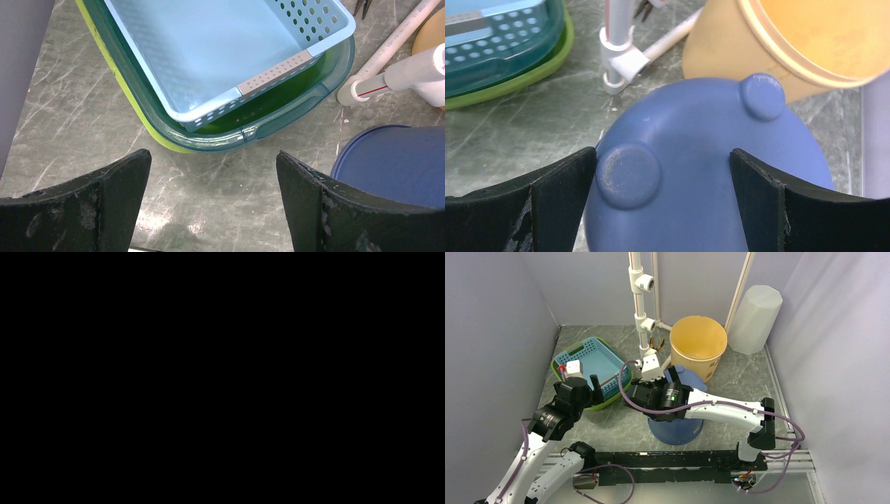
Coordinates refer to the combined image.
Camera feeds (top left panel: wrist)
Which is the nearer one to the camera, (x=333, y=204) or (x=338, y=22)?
(x=333, y=204)

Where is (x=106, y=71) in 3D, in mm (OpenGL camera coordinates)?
(-185, 89, -360)

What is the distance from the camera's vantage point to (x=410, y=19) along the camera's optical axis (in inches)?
15.04

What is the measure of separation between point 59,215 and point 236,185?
12.08 inches

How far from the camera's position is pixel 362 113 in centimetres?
38.5

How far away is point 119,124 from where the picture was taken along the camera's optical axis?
0.353 meters

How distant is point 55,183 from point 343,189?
0.395 m

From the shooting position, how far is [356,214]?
60 millimetres

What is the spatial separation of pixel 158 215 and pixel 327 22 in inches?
13.54

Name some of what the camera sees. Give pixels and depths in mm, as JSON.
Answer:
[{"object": "baskets", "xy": [225, 137], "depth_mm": 220}]

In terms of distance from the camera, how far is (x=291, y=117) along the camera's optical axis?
23.5cm

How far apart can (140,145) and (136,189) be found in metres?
0.243

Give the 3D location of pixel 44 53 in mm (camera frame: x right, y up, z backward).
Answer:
(-282, 118, -355)

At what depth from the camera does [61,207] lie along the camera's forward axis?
2.62 inches

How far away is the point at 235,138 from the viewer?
22.0 cm

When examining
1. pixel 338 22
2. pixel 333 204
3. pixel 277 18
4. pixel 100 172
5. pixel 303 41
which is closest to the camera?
pixel 333 204

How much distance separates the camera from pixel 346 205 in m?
0.066

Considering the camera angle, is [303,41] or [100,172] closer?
[100,172]
